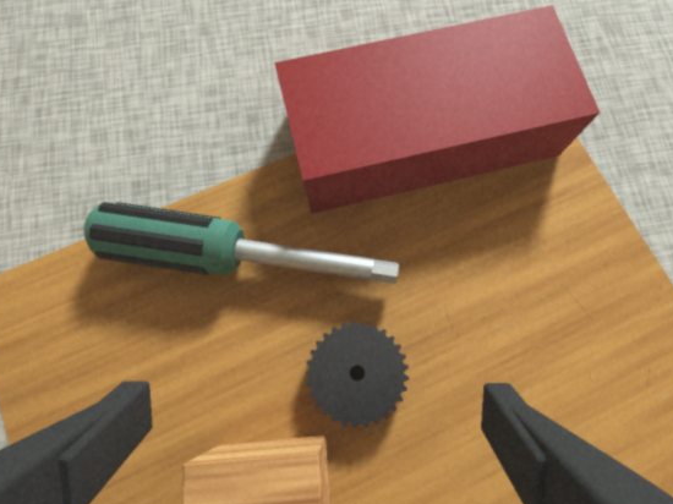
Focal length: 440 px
> I'd like to know the distance between the cube @ (258, 500) and the point at (365, 274).
Close to 3.2 inches.
> Need the closer of the cube @ (258, 500) and the gear @ (351, 393) to the camera.
Going with the cube.
> Tell me the distance from the camera to the screwdriver @ (207, 245).
6.5 inches.
> The point at (430, 472) is less than 10 inches from camera, true? (yes/no)
yes
> How far is the point at (576, 383) from me, looking through this camera?
It's 6.6 inches away.
> what is the distance from camera to the point at (17, 186) minus the distance to the block @ (433, 107)
Around 1.3 inches, I think.
> Checking: how far is the point at (594, 250) from my camera right now?
Roughly 7.1 inches from the viewpoint.
